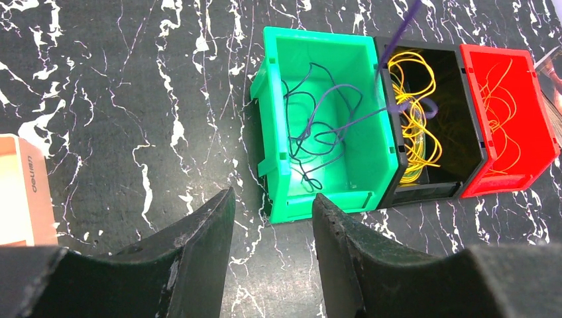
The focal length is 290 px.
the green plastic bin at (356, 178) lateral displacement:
94mm to the right.
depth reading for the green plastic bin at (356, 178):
327mm.
